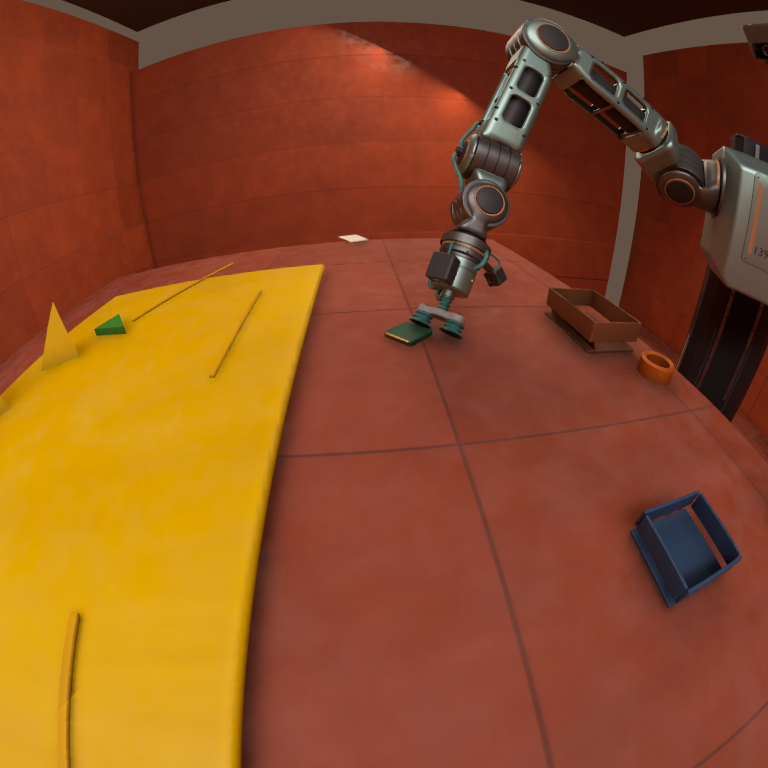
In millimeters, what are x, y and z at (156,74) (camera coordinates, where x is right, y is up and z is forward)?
(-1467, 1995, 1276)

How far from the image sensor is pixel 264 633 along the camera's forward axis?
158mm

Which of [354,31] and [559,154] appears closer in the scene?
[354,31]

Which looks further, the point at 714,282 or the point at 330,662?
the point at 714,282

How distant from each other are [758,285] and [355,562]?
78.2 centimetres

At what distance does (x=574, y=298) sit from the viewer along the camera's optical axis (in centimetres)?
50.0

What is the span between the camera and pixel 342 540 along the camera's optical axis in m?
0.21

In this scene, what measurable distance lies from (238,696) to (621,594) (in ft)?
0.76

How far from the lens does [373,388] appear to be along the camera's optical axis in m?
0.36

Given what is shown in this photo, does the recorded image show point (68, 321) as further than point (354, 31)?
No

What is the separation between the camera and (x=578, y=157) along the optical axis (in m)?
1.82

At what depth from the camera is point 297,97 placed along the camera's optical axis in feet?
5.12

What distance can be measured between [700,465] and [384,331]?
1.358ft

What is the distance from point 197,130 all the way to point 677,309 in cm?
351.7

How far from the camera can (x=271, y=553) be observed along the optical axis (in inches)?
8.08

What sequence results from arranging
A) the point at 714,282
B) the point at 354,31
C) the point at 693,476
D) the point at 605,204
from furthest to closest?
the point at 605,204 > the point at 354,31 > the point at 714,282 > the point at 693,476

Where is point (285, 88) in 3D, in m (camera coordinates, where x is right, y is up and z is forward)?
(-0.589, 1.766, 1.514)

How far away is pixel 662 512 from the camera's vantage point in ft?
0.61

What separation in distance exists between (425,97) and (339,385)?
2159 millimetres

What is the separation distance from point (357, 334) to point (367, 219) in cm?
186.5

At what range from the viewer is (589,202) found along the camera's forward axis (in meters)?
2.01

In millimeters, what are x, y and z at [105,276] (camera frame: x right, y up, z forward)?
(-1606, 620, 1509)

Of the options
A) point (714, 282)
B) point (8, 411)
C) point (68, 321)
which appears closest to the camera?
point (8, 411)
